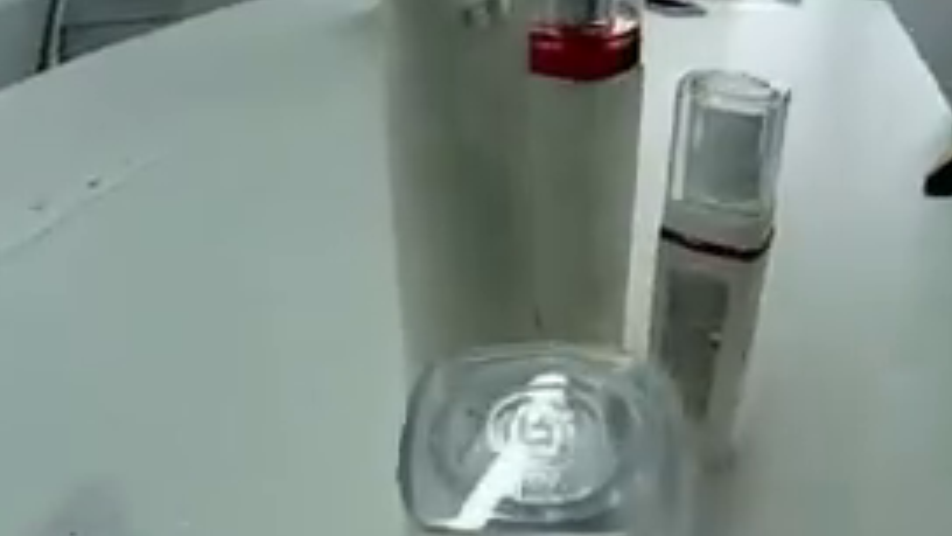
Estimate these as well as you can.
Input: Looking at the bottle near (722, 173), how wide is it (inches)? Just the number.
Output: 1.1
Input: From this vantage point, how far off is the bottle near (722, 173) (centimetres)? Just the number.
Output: 17.9
